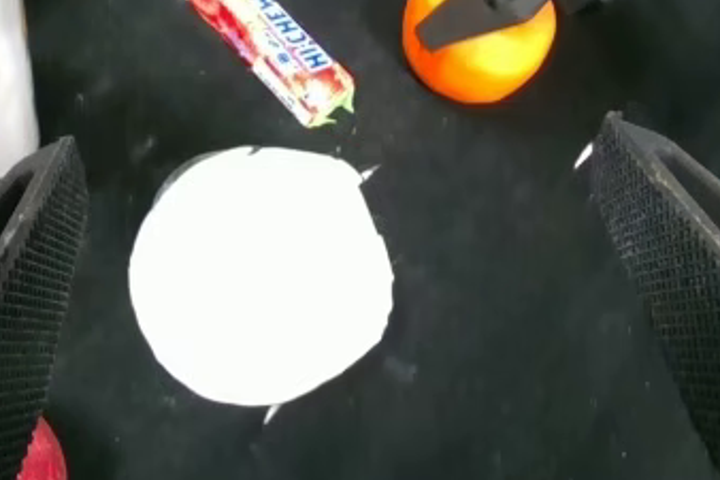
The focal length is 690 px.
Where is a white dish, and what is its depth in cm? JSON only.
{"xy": [260, 274], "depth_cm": 27.0}
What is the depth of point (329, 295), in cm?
27.1
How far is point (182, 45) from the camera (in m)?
0.329
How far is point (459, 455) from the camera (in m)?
0.296
